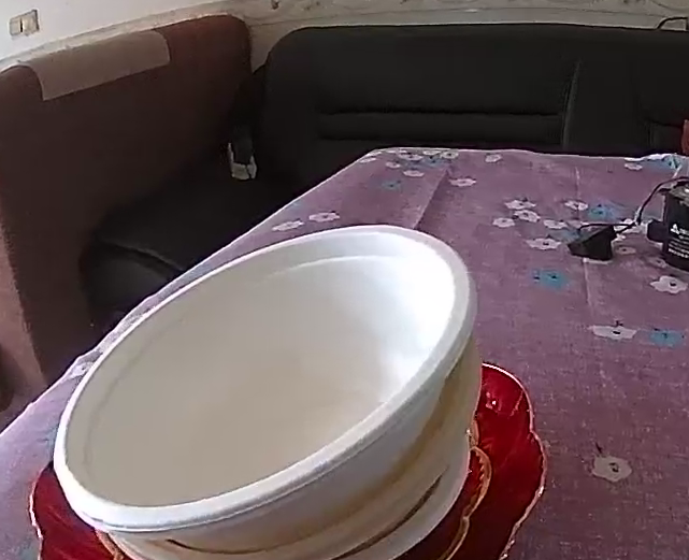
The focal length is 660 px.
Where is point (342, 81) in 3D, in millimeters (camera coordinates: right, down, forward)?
(-20, -513, 1661)

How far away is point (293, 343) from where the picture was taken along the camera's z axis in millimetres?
275

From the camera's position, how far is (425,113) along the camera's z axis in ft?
5.216

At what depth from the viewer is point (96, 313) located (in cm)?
147.7

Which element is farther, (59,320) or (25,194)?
(59,320)

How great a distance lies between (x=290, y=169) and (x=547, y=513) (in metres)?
1.492

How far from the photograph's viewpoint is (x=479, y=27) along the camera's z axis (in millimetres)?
1576

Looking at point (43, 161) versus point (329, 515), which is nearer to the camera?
point (329, 515)

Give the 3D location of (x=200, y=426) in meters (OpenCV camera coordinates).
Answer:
(-0.060, 0.057, 0.261)

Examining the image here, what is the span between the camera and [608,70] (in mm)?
1400

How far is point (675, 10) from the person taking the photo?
1477 millimetres

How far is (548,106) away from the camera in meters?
1.469

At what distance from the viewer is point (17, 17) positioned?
2257 millimetres

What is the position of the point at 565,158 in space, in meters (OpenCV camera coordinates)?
(0.244, -0.143, 0.712)

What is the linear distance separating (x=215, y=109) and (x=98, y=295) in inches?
24.84

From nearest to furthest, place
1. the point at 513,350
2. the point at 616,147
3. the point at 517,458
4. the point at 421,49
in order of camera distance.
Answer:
1. the point at 517,458
2. the point at 513,350
3. the point at 616,147
4. the point at 421,49

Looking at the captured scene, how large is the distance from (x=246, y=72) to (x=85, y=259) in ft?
2.621

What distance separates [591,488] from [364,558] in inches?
5.14

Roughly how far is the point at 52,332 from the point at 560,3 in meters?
1.478

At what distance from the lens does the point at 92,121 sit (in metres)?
1.387

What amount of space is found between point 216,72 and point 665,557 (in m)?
1.785

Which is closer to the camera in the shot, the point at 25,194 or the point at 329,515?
the point at 329,515

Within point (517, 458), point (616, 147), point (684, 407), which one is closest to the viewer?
point (517, 458)
